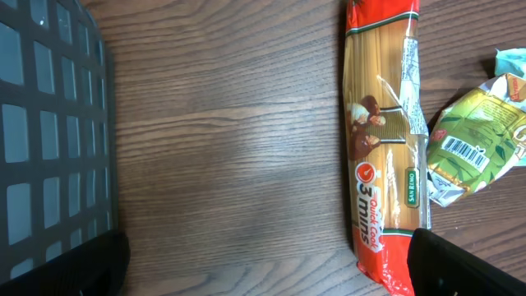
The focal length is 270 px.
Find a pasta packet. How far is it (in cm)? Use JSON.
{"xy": [386, 127], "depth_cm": 22.2}
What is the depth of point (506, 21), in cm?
27.9
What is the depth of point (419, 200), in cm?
21.3
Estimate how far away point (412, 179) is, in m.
0.214
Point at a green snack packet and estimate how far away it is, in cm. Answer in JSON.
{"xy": [477, 141], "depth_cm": 23.8}
